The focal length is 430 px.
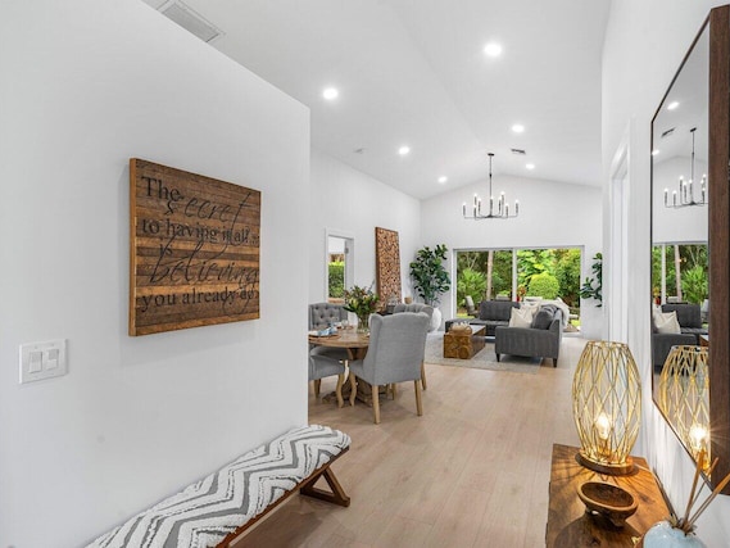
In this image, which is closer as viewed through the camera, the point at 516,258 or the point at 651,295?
the point at 651,295

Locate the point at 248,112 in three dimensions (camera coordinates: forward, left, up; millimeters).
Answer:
(2247, 600, 835)

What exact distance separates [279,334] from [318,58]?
2939 mm

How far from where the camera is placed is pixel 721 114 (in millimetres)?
796

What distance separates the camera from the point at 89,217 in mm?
1543

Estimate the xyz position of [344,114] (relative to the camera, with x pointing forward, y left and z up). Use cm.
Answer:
(543, 25, 200)

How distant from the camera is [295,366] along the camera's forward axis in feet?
8.55

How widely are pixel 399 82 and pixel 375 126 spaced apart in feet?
3.58

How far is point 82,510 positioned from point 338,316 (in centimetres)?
434

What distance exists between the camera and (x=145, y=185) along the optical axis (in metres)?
1.68

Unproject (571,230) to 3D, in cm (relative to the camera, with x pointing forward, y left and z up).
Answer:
(881, -432, 91)

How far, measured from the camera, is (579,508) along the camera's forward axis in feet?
4.14

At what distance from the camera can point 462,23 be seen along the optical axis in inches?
140

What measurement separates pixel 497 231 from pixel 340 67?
6157 millimetres

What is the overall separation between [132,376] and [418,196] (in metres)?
8.81

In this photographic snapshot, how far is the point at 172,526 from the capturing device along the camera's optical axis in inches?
61.6

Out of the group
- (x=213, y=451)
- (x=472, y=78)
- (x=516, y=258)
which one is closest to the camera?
(x=213, y=451)

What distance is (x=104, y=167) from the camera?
5.22ft

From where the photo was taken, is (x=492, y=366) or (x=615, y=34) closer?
(x=615, y=34)

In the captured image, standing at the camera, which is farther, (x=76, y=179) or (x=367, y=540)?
(x=367, y=540)

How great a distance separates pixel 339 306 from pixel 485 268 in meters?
5.02

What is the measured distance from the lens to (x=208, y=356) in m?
2.03

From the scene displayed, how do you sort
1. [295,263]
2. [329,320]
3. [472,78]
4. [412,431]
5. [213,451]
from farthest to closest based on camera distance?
1. [329,320]
2. [472,78]
3. [412,431]
4. [295,263]
5. [213,451]
